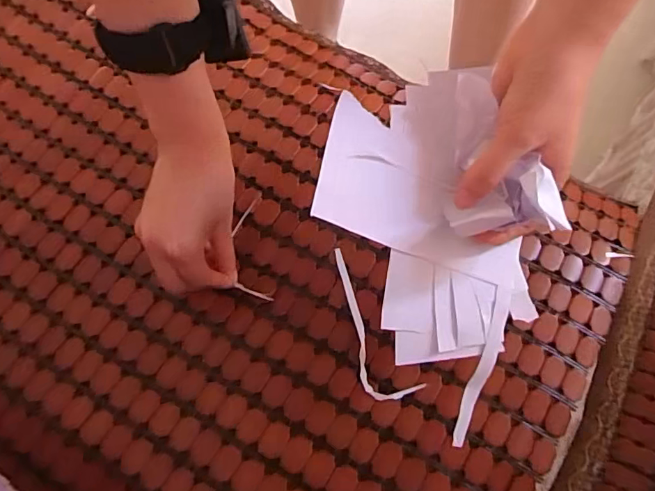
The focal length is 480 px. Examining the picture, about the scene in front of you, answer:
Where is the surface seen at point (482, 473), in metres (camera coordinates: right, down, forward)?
(0.107, 0.157, 0.324)

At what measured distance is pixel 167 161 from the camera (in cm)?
32.5

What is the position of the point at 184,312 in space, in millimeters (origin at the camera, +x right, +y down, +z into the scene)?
(-109, 51, 378)

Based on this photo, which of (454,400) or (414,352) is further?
(454,400)

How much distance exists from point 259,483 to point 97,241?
0.228m

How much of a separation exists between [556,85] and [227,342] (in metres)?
0.279

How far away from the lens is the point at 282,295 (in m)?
0.380

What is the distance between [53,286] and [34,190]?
8.8 centimetres

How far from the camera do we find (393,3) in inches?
41.65

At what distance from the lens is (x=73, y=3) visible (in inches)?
18.76

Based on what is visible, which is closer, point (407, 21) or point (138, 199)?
point (138, 199)

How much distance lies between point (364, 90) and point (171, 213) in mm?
223

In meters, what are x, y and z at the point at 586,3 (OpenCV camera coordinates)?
(0.125, -0.117, 0.224)

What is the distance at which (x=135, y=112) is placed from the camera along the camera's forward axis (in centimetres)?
43.6

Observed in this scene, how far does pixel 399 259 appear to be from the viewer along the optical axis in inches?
10.76

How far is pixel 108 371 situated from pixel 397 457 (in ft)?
0.717

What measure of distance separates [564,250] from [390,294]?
0.197 m

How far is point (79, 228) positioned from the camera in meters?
0.410

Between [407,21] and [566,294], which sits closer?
[566,294]

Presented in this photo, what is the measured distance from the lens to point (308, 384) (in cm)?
35.1

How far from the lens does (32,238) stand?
409mm

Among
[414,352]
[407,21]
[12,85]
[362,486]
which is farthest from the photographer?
[407,21]

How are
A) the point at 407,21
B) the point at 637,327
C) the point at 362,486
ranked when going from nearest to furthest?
the point at 362,486, the point at 637,327, the point at 407,21
